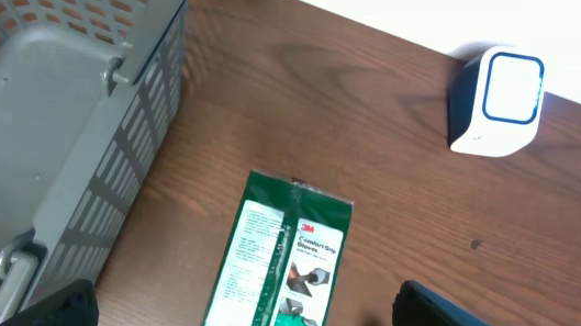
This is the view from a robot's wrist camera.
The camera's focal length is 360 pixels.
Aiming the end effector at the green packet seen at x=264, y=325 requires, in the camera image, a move down.
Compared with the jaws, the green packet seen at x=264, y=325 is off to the right.
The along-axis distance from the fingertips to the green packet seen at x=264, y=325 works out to 8.5 inches.
